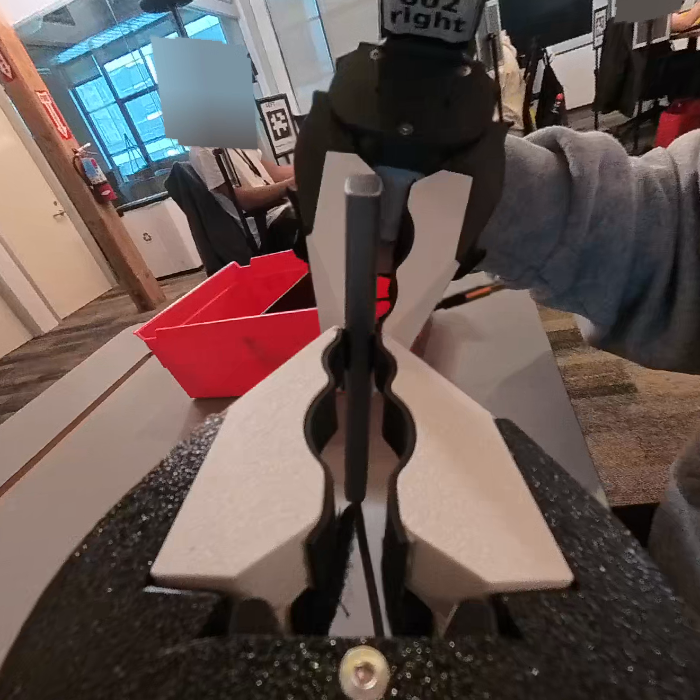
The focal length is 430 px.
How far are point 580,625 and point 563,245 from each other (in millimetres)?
288

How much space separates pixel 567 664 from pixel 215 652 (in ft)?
0.14

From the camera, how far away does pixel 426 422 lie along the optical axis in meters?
0.09

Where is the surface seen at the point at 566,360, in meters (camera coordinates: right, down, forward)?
(0.791, 0.045, 1.533)

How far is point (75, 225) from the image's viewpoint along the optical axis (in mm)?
4819

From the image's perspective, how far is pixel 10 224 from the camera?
4108 mm

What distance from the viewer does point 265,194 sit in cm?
207.5

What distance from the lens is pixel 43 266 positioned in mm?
4325

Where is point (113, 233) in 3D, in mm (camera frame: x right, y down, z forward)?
(-1860, -897, 3488)

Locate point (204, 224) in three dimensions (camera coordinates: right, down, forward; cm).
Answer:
(-72.7, -62.0, 221.5)

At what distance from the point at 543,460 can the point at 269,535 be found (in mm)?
54

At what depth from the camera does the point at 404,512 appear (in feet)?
0.24

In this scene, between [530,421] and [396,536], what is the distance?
0.29 meters

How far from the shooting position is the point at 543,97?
2.90 m

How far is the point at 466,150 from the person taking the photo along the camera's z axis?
0.626 feet

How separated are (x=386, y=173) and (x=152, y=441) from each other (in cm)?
39.8

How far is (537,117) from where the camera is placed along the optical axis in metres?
2.94
